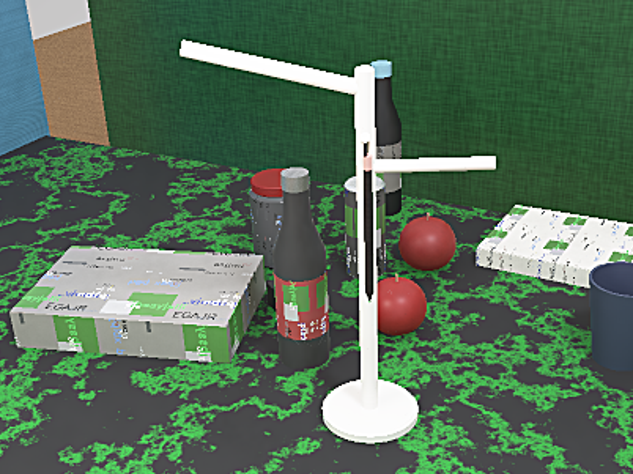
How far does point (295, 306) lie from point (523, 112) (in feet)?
2.338

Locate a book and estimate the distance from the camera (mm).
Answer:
[572, 244], 1265 mm

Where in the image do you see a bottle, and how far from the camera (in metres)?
[299,279], 1.012 metres

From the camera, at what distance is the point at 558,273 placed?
1.223 meters

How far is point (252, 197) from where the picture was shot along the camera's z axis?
125.7cm

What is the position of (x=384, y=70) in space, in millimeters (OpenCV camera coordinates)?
(98, -240, 1353)

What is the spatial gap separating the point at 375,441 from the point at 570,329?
0.322 meters

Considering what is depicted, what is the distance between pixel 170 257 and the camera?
48.14 inches

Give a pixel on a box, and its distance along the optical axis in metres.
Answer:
(142,303), 1.113 metres

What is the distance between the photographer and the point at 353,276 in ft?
4.110

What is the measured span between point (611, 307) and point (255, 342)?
0.409 m

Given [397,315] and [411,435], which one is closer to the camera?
[411,435]

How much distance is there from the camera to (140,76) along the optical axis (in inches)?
76.61

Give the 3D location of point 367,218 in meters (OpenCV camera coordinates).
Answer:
(0.038, -0.014, 0.702)

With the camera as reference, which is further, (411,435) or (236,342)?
(236,342)

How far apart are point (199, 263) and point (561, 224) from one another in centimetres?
51.5

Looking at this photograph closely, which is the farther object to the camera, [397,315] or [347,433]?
[397,315]

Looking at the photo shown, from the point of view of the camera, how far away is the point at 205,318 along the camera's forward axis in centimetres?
107.3

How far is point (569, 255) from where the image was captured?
123.6cm

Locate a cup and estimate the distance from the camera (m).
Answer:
(622,315), 0.998 m

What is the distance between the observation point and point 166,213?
148.4cm
